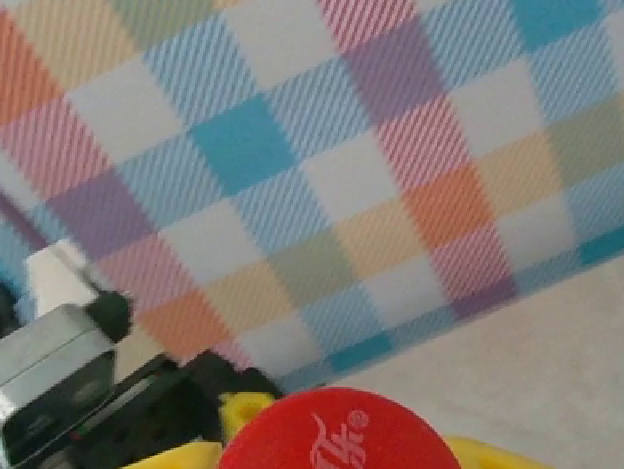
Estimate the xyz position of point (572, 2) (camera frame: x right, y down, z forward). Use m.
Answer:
(0.261, -0.233, 0.628)

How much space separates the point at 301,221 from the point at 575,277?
321mm

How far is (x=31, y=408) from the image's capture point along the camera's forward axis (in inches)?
7.62

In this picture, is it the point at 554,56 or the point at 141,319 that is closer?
the point at 554,56

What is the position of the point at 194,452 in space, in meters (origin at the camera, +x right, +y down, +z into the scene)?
(-0.016, 0.029, 0.083)

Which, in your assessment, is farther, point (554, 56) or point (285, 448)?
point (554, 56)

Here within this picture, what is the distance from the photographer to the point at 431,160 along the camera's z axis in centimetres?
69.6

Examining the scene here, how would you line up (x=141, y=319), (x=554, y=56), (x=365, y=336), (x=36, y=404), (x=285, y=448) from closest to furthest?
(x=285, y=448)
(x=36, y=404)
(x=554, y=56)
(x=141, y=319)
(x=365, y=336)

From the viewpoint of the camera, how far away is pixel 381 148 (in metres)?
0.682

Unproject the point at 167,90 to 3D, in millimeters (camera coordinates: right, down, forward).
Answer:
(-143, -143, 626)

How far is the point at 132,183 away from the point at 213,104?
12.4 cm

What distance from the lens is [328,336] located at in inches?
31.62

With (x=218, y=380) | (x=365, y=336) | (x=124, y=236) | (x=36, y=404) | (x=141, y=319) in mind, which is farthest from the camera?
(x=365, y=336)

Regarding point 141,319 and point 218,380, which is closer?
point 218,380

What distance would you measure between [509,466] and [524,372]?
0.609 metres

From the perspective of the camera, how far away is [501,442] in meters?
0.590

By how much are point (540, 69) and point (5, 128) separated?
550 mm

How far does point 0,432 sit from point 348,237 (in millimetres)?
562

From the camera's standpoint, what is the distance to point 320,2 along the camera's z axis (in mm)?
601

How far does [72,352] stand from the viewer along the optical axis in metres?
0.199

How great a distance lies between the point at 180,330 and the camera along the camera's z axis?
2.526 ft

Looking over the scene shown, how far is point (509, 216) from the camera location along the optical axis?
745mm

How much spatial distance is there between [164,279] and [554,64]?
0.491 m
